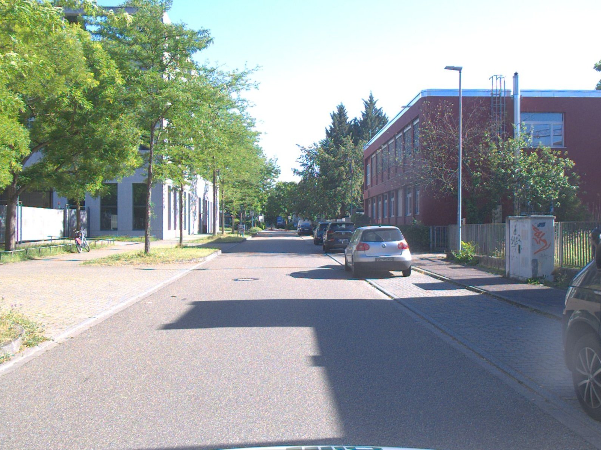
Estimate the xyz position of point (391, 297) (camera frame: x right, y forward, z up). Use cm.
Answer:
(198, 1318, -151)

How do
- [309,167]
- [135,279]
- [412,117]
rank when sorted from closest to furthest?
1. [135,279]
2. [412,117]
3. [309,167]

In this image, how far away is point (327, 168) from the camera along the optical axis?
74174 mm

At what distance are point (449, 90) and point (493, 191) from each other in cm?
671

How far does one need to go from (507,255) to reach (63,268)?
561 inches

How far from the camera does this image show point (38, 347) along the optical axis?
795cm

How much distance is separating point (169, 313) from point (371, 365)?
501 centimetres

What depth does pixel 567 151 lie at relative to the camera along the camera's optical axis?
3522 cm

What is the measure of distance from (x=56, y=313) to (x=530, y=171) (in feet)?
87.4

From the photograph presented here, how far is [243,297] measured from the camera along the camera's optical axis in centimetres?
1268

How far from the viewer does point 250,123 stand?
48726mm

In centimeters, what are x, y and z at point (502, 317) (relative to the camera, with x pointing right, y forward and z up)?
(338, 1014, -147)

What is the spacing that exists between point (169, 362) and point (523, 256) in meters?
11.2

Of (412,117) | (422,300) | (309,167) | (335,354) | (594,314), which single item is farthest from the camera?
(309,167)

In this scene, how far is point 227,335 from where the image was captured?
8458 mm

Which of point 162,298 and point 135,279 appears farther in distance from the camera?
point 135,279

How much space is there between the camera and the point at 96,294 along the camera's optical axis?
1345 cm

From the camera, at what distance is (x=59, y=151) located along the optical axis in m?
26.5

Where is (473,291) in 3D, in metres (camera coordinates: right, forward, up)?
(3.91, 13.68, -1.44)

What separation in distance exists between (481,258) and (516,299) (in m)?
9.28

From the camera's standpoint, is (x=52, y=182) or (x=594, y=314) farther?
(x=52, y=182)

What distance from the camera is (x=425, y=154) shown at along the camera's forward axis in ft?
111

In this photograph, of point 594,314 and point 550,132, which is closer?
point 594,314
